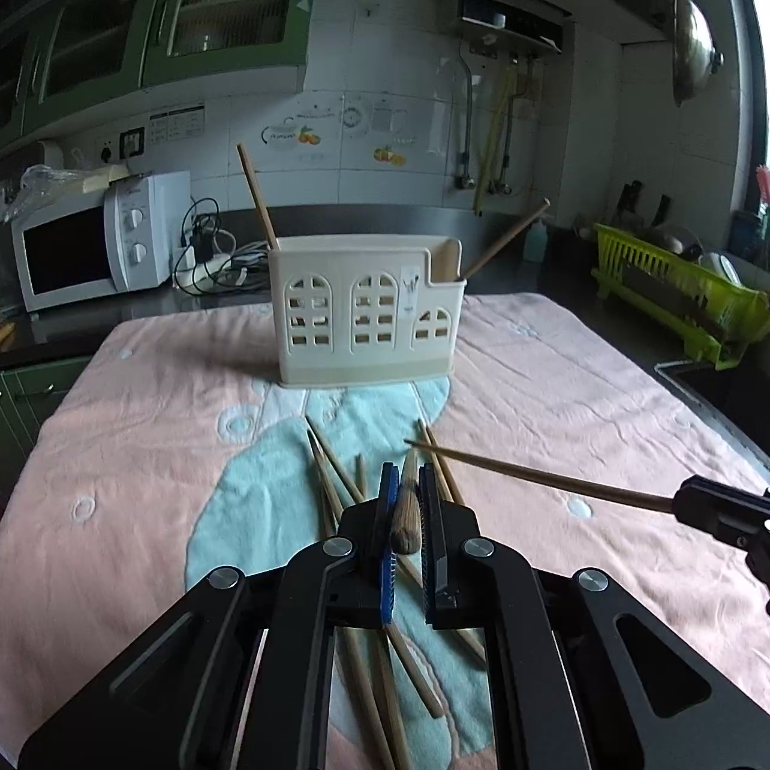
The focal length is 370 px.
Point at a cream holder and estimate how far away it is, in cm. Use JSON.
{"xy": [369, 308], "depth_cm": 34.4}
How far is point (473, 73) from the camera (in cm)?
85.3
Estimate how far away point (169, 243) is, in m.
0.66
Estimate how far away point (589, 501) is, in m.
0.27
